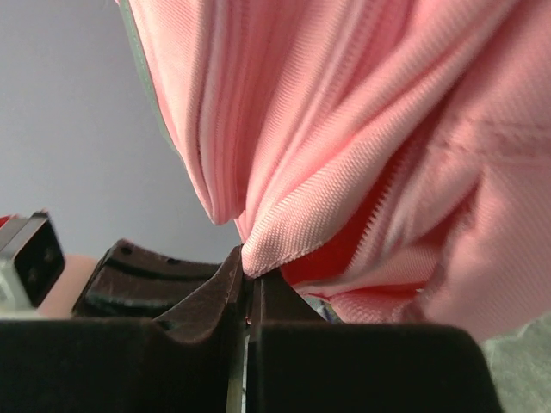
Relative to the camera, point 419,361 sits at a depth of 3 centimetres.
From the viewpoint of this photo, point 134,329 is 3 centimetres away.
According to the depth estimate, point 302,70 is 10 centimetres from the camera.
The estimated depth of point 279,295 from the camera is 9 centimetres.
